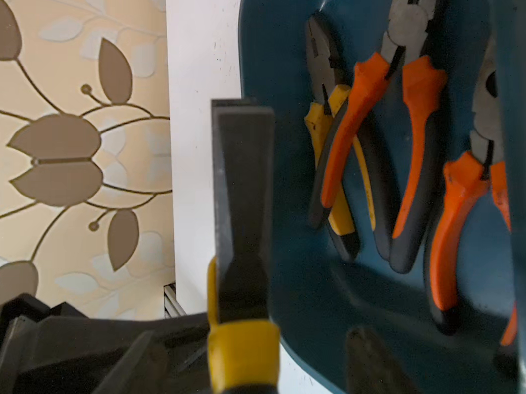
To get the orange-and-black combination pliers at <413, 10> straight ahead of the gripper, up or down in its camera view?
Up.
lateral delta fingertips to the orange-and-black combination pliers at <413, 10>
8.8cm to the right.
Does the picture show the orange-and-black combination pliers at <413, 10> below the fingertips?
No.
